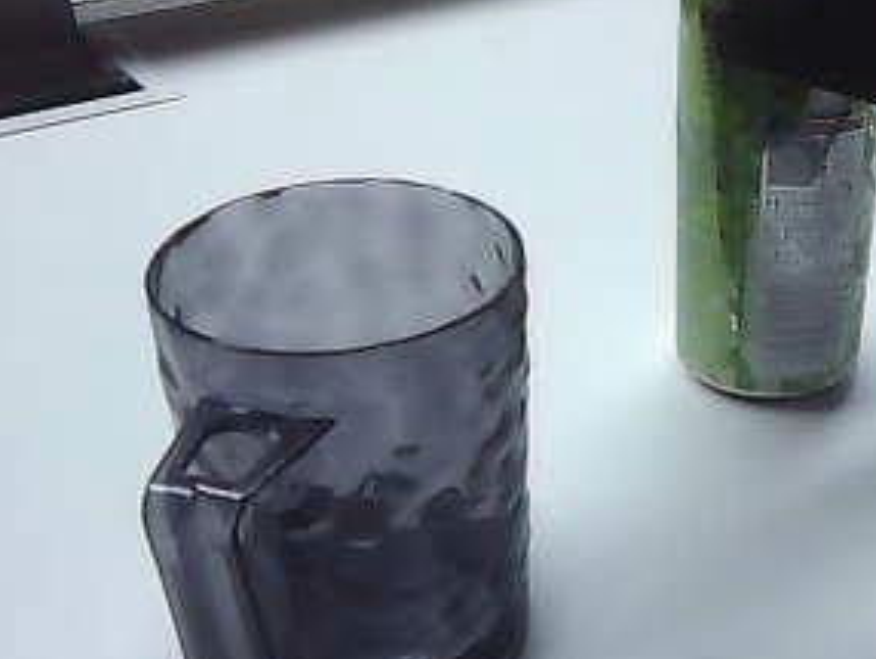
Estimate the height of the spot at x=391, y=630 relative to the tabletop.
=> approximately 29mm
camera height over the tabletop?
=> approximately 228mm
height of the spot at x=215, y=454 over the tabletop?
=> approximately 83mm
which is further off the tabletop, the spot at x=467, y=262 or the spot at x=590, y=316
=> the spot at x=467, y=262
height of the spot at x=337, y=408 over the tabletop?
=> approximately 87mm
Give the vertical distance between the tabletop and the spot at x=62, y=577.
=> approximately 0mm
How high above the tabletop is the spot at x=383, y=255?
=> approximately 85mm
